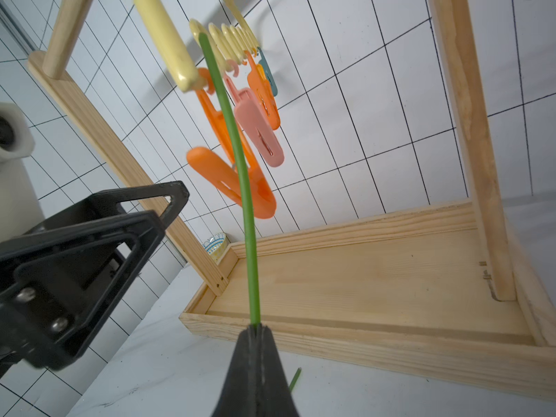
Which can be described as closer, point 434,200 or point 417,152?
point 417,152

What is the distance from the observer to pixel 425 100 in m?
0.411

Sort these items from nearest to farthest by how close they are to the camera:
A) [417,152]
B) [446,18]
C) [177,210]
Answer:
1. [177,210]
2. [446,18]
3. [417,152]

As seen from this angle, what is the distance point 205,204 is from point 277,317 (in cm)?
42.5

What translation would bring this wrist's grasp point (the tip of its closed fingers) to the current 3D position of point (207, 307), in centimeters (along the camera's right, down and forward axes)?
(-16.9, 17.9, 46.9)

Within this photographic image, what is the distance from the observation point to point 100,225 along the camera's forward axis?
10.4 centimetres

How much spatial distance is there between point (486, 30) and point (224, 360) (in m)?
0.624

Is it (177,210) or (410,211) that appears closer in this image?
(177,210)

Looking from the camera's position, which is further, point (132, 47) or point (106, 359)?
point (106, 359)

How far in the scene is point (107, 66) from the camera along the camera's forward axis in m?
0.596

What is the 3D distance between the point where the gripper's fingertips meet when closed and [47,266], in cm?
10.4

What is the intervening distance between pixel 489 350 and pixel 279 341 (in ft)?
0.828

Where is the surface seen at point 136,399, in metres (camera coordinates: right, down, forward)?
(-0.295, 0.370, 0.453)

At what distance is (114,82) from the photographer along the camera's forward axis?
0.616 m

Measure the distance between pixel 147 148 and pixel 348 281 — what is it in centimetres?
67.2

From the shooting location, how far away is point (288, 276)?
524 mm

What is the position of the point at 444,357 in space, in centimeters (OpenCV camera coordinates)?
(16.7, 14.1, 25.5)

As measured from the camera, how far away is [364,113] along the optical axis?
1.460 feet

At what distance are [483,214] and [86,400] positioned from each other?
0.848 m

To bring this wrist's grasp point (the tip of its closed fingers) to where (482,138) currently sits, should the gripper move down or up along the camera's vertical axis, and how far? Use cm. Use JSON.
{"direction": "up", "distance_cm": 10.8}

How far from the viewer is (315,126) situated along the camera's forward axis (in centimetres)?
48.6

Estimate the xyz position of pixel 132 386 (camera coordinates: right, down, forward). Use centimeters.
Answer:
(-32.4, 36.9, 48.5)

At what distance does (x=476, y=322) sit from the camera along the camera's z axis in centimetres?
30.2

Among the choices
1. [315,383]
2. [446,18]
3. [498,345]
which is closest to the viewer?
[446,18]

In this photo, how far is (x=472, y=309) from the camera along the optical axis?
0.315 metres

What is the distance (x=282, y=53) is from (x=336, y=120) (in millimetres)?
152

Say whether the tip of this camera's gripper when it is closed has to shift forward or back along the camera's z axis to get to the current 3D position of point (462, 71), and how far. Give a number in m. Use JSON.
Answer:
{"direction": "forward", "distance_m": 0.106}
